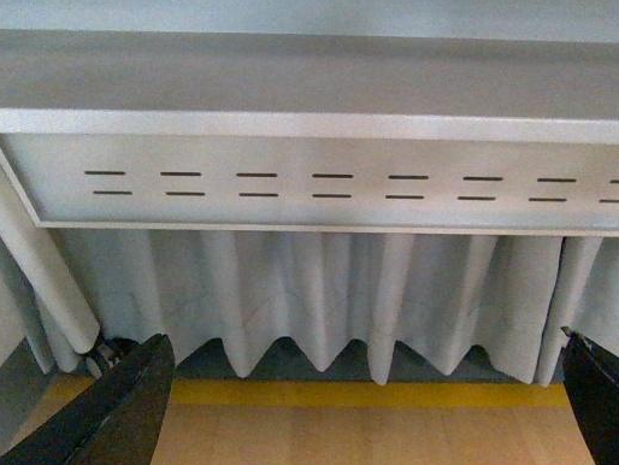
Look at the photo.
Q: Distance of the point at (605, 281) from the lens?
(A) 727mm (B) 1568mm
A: A
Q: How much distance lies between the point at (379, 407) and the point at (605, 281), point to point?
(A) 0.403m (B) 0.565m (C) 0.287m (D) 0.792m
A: A
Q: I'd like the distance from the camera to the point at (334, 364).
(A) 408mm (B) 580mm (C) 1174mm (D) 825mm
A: D
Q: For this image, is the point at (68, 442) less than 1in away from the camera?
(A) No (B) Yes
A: A
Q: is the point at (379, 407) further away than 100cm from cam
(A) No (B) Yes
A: A
